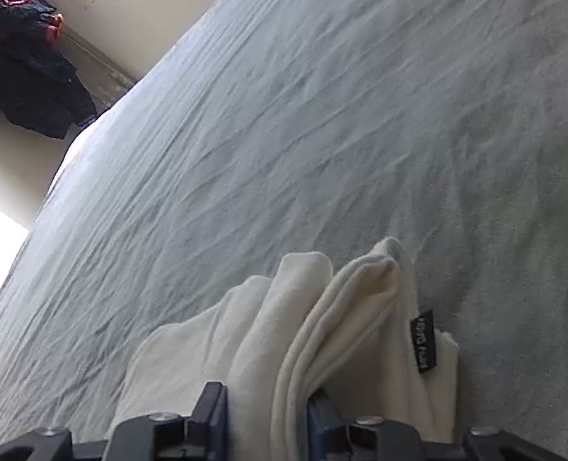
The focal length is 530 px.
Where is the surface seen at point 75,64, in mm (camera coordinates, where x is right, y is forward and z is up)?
(-1099, 2565, 902)

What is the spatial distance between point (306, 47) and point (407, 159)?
1.002ft

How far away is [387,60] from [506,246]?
232mm

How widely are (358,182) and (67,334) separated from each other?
0.439 m

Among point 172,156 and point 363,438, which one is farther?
point 172,156

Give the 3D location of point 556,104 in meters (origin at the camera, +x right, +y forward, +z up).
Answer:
(0.122, 0.210, 0.058)

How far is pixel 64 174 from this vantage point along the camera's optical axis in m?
1.694

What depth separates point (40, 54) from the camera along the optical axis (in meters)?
2.295

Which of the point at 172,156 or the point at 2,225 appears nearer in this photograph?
the point at 172,156

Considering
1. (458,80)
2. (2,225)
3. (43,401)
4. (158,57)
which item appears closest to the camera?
(458,80)

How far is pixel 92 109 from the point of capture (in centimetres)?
247.4

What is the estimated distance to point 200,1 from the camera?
97.25 inches

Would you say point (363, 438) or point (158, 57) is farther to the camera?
point (158, 57)

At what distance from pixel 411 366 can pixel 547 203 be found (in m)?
0.093

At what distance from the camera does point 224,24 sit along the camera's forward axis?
1063mm

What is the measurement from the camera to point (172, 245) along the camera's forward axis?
0.481m

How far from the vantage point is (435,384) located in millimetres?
142

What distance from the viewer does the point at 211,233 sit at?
425 mm

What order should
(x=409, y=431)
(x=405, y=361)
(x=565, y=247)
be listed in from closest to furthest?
(x=409, y=431), (x=405, y=361), (x=565, y=247)

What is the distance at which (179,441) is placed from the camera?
8.9 centimetres

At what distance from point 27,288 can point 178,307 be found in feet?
2.544

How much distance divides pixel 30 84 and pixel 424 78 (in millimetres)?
2461

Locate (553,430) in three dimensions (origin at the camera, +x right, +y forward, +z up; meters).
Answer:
(0.080, 0.133, -0.057)
